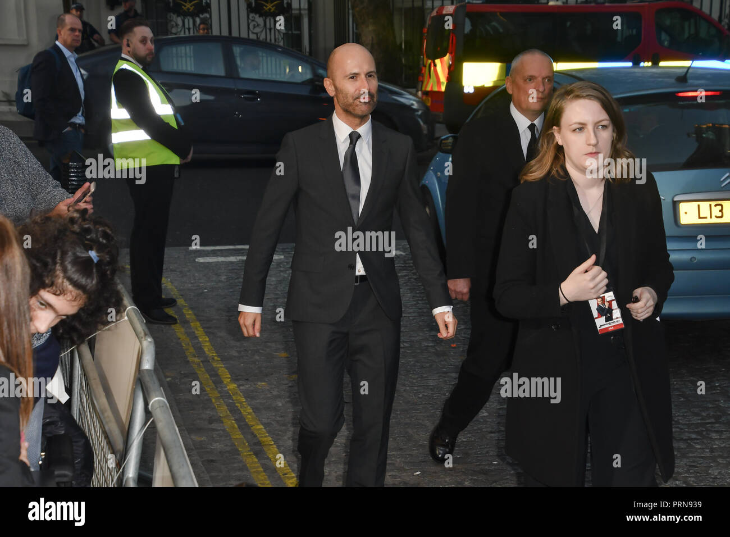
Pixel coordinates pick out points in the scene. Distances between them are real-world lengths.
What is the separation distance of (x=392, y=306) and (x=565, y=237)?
40.1 inches

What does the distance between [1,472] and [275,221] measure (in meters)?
1.95

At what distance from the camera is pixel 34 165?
15.3 feet

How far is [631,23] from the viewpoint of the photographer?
1739 cm

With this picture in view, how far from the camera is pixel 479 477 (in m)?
4.91

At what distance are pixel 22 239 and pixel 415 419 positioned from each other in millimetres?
3075

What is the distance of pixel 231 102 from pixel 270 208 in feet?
32.1

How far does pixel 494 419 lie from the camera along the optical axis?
18.7 ft

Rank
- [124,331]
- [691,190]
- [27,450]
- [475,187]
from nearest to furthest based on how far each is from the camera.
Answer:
[27,450] → [124,331] → [475,187] → [691,190]

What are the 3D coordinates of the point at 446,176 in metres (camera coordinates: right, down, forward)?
(0.61, -0.69, 7.43)

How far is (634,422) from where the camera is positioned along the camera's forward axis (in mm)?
3391

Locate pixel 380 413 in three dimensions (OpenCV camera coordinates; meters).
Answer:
(0.06, 0.61, 4.15)

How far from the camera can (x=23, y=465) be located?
2.59 meters

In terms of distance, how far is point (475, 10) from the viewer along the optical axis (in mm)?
16609

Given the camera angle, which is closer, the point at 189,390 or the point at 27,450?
the point at 27,450

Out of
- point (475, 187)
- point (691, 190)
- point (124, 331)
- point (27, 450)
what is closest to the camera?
point (27, 450)

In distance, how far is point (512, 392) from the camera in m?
3.60

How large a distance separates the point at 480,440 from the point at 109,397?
2334 mm

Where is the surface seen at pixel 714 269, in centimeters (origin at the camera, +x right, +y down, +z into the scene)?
(206, 0, 582)

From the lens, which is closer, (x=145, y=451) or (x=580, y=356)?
(x=580, y=356)

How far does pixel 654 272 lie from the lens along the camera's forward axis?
3551 mm

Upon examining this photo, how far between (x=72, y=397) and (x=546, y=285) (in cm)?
200

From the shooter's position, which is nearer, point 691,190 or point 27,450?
point 27,450
